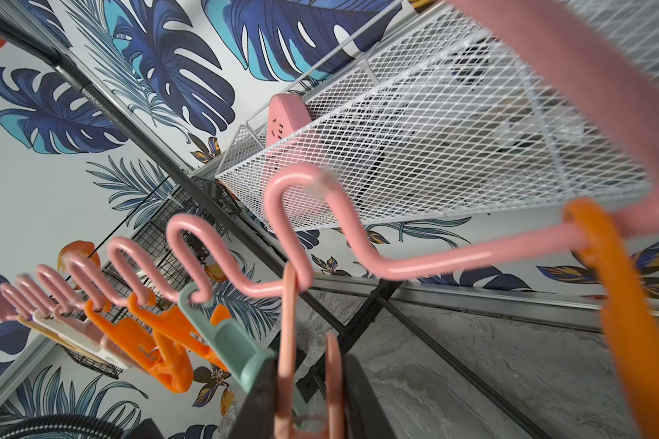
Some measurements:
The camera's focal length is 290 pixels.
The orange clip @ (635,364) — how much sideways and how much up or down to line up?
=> right: 2.5 inches, then up: 1.4 inches
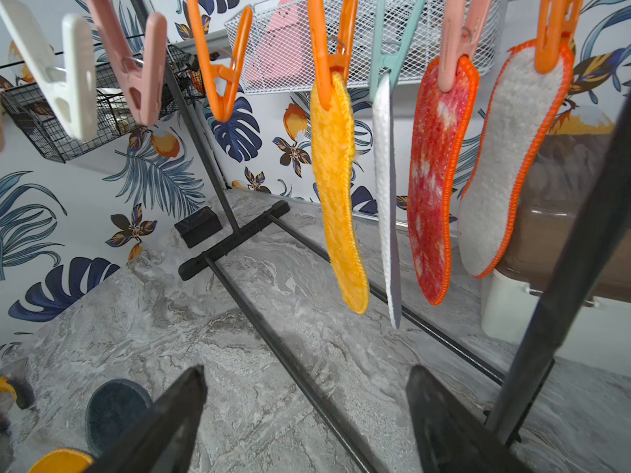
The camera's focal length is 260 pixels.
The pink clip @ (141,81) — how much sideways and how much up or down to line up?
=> left: 3.4 inches, then up: 3.6 inches
